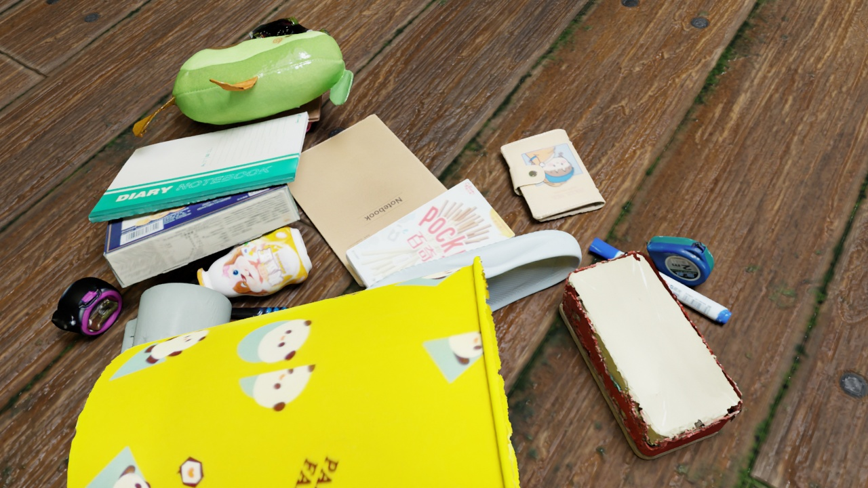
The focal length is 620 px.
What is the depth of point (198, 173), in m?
0.657
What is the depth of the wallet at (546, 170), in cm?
69.8
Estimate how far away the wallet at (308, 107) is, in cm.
78.7
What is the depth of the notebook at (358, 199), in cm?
71.4
